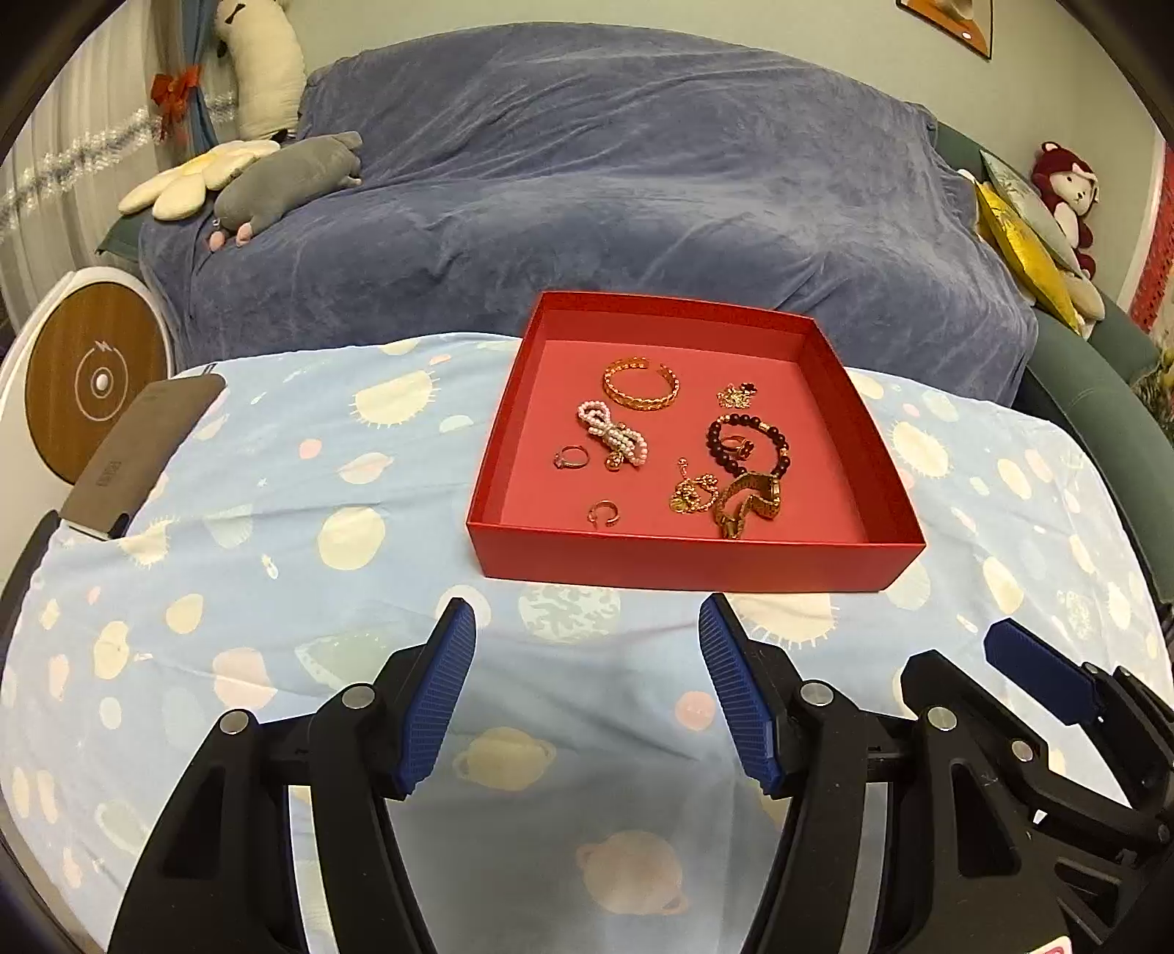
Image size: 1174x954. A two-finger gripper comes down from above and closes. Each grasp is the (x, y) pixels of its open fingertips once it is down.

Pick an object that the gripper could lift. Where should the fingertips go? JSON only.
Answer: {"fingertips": [[577, 449], [638, 424]]}

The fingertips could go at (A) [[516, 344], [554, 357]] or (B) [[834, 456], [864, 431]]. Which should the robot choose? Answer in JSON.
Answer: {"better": "A", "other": "off_balance"}

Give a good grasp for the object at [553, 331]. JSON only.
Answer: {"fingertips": [[476, 415], [553, 422]]}

